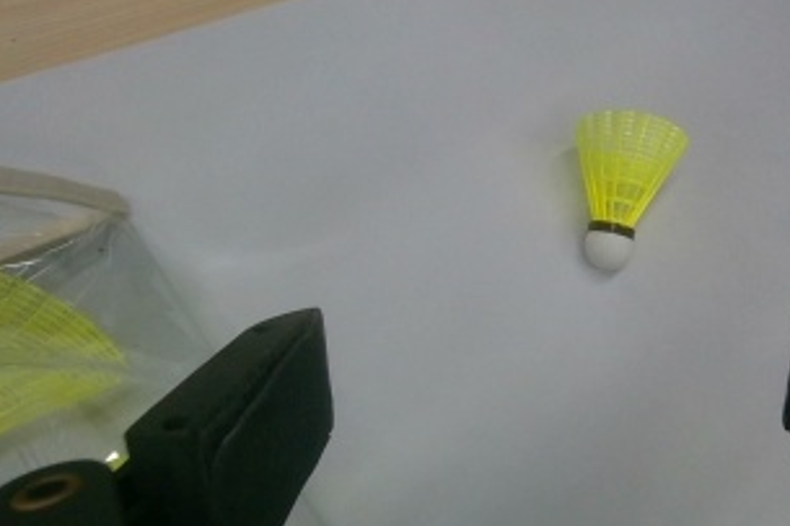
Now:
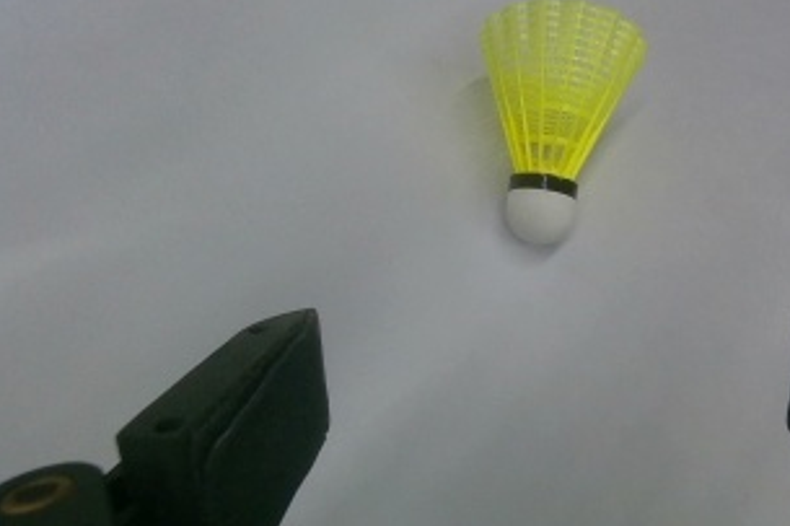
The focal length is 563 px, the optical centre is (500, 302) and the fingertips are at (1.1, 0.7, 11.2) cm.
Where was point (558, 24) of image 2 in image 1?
[631, 127]
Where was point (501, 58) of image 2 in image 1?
[590, 144]
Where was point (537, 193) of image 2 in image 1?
[607, 234]
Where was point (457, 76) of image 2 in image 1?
[554, 147]
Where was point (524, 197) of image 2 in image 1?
[598, 236]
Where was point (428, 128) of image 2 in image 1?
[533, 183]
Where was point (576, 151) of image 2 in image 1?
[635, 208]
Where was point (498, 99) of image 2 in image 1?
[585, 170]
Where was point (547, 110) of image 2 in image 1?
[619, 181]
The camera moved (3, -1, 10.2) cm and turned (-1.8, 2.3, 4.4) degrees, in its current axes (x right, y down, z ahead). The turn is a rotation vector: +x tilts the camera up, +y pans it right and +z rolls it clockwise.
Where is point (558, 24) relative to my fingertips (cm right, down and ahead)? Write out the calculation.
Match in image 1: (631, 127)
Lens distortion: small
Corrected for the turn = (631, 127) rotated by (1.8, -2.3, -4.4) degrees = (594, 100)
Shift in y = 100 − 24 = 76 px
Pixels from centre = 100 − 302 = -202 px
Depth = (focal length × move down − pixels from centre × move ahead) / shift = (563 × (-1) − (-202) × 10.2) / 76 = (-563 − (-2060.4)) / 76 = 1497.4 / 76 = 19.7 cm
Right of the camera = (x − centre x) × depth / focal length = (558 − 500) × 19.7 / 563 = 2.0 cm
Down from the camera = (y − centre y) × depth / focal length = (24 − 302) × 19.7 / 563 = -9.7 cm
From the fingertips = (right, down, depth) − fingertips = (2.0, -9.7, 19.7) − (1.1, 0.7, 11.2) = (0.9, -10.4, 8.5) cm
Is that point where the fingertips would close? no
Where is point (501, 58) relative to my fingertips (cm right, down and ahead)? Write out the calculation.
Match in image 1: (590, 144)
Lens distortion: small
Corrected for the turn = (590, 144) rotated by (1.8, -2.3, -4.4) degrees = (555, 120)
Shift in y = 120 − 58 = 62 px
Pixels from centre = 120 − 302 = -182 px
Depth = (focal length × move down − pixels from centre × move ahead) / shift = (563 × (-1) − (-182) × 10.2) / 62 = (-563 − (-1856.4)) / 62 = 1293.4 / 62 = 20.9 cm
Right of the camera = (x − centre x) × depth / focal length = (501 − 500) × 20.9 / 563 = 0.0 cm
Down from the camera = (y − centre y) × depth / focal length = (58 − 302) × 20.9 / 563 = -9.1 cm
From the fingertips = (right, down, depth) − fingertips = (0.0, -9.1, 20.9) − (1.1, 0.7, 11.2) = (-1.1, -9.8, 9.7) cm
Is that point where the fingertips would close? no
